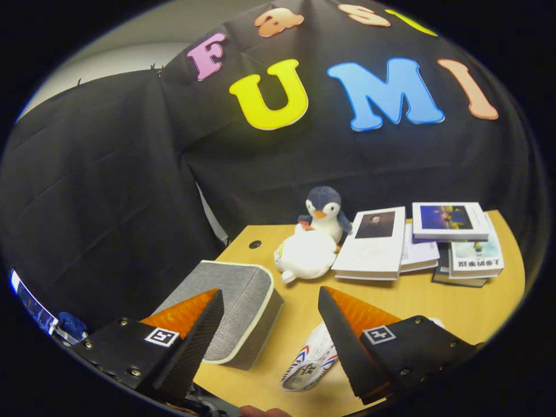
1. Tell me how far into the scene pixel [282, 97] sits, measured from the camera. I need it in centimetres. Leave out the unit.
62.3
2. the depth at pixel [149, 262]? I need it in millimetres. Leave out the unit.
835
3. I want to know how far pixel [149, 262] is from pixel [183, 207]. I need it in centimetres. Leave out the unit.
43.5
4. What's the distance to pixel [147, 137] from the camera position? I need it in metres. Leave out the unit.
0.879
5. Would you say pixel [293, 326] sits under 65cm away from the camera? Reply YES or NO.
YES.
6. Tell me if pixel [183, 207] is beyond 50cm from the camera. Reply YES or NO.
YES.
